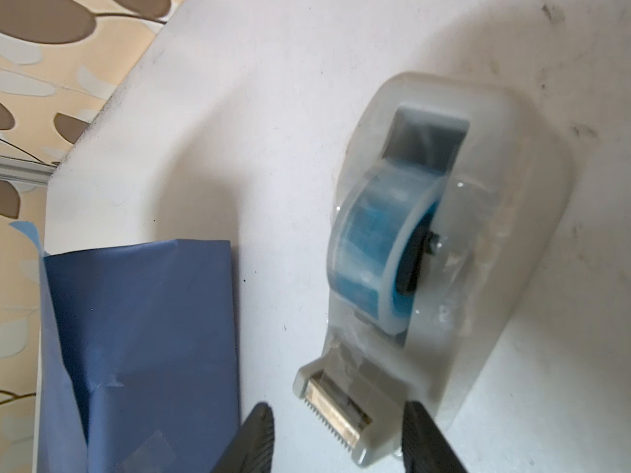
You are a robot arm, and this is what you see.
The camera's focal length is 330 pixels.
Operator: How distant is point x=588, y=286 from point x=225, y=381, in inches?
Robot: 7.4 in
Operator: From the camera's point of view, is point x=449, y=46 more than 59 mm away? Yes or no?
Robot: yes
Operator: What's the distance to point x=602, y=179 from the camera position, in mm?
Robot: 94 mm
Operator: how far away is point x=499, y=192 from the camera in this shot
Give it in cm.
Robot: 7.4 cm
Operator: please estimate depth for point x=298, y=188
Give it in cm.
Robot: 18.6 cm
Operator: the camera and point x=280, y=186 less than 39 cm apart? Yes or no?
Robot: yes
